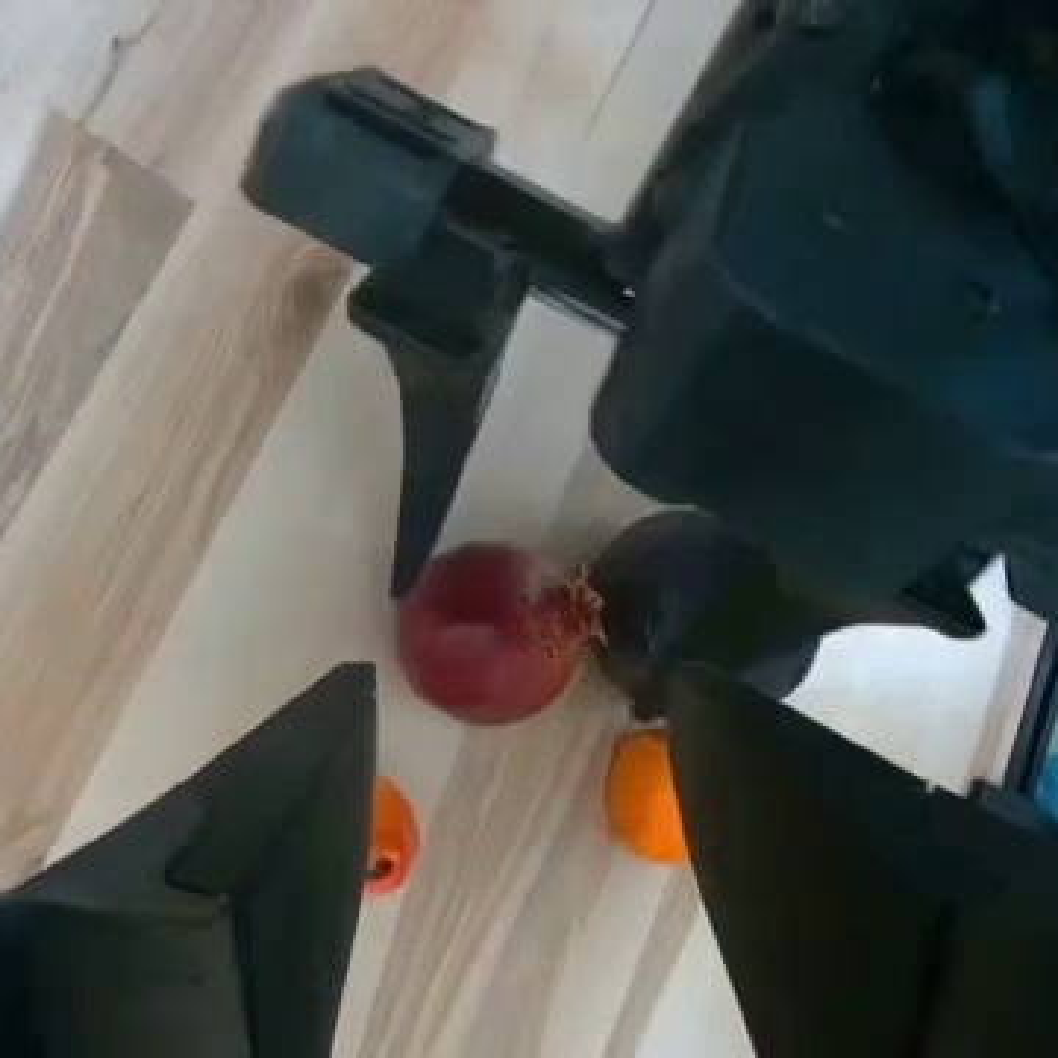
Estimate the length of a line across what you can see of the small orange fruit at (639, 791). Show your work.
Physical size ≈ 3.6 cm
Edge pixels: (629, 733), (652, 858)
Apparent size = √((652 - 629)² + (858 - 733)²) = 127 px
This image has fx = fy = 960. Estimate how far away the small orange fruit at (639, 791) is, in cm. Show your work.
Depth = focal length × physical size / apparent size = 960 × 3.6 / 127 = 27.2 cm
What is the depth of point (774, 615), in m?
0.246
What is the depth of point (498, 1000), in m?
0.275
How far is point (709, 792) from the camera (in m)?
0.093
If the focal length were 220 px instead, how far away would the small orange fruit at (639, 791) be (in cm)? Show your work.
Depth = focal length × physical size / apparent size = 220 × 3.6 / 127 = 6.2 cm
